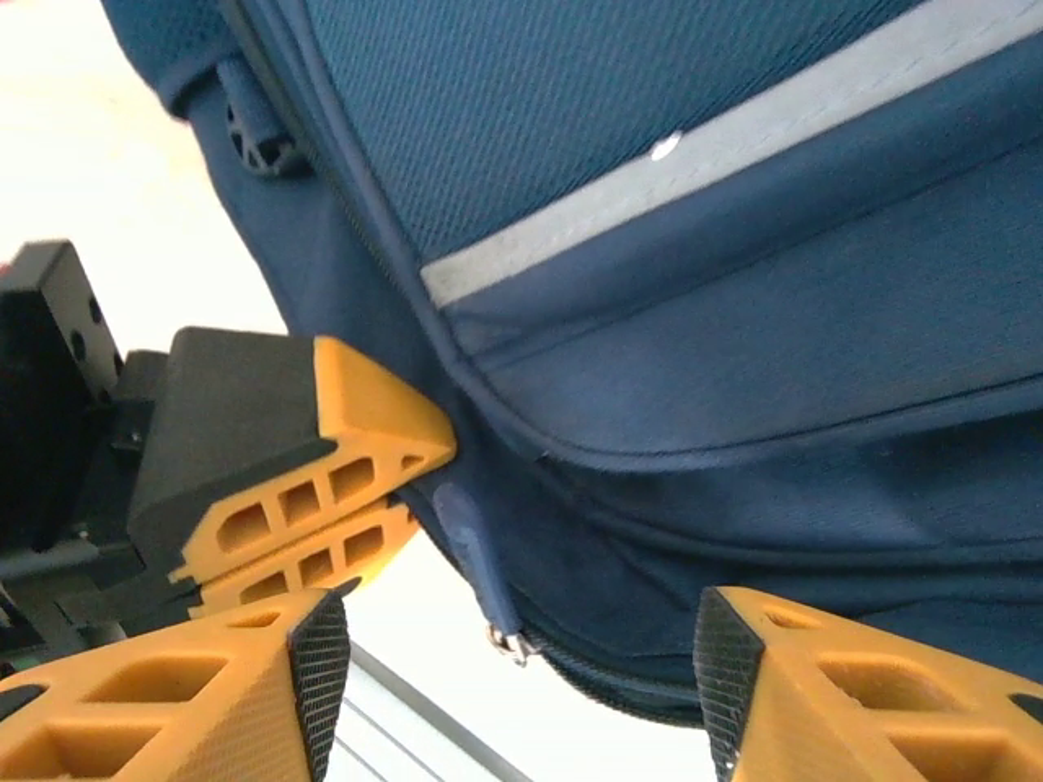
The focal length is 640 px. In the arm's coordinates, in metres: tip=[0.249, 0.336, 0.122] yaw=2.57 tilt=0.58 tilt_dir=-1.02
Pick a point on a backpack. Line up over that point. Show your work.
Backpack: pixel (701, 259)
Going straight down, the gripper lands at: (718, 443)
Error right in the picture: about 0.014 m (as if seen from straight overhead; perspective puts the point's pixel left of the landing spot)
Error up in the picture: about 0.053 m
Picture right, in the arm's axes = (cos(yaw), sin(yaw)) = (cos(2.57), sin(2.57)) = (-0.841, 0.541)
Picture up, in the arm's axes = (-sin(yaw), cos(yaw)) = (-0.541, -0.841)
Move = error right * picture right + error up * picture up = 0.014 * (-0.841, 0.541) + 0.053 * (-0.541, -0.841) = (-0.040, -0.037) m
New position = tip + move = (0.249, 0.336) + (-0.040, -0.037) = (0.209, 0.299) m
Distance to move = sqrt((-0.040)^2 + (-0.037)^2) = 0.054 m
Lined up already (within 0.02 m)? 0.054 >= 0.02, so no
